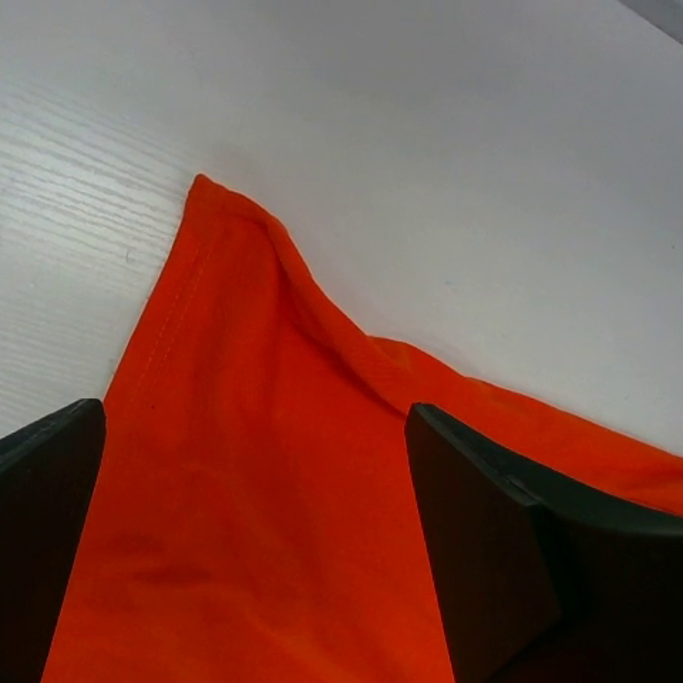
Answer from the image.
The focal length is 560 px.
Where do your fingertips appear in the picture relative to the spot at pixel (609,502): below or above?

above

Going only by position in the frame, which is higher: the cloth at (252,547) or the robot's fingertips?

the robot's fingertips

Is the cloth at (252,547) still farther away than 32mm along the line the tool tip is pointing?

no

